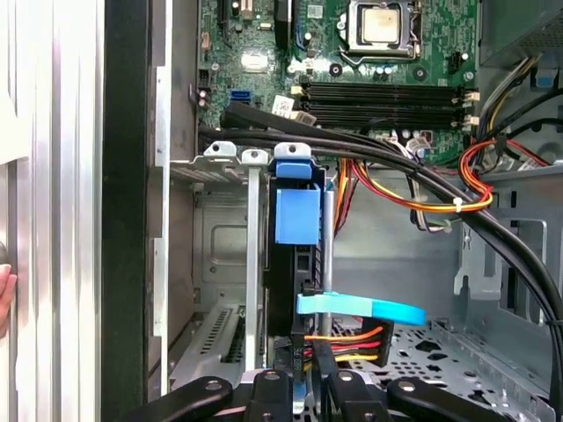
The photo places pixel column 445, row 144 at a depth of 12.2 inches.
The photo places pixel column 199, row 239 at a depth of 12.6 inches.
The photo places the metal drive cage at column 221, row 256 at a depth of 12.7 inches.
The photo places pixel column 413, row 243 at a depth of 13.0 inches.
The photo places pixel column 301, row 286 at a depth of 6.7 inches.
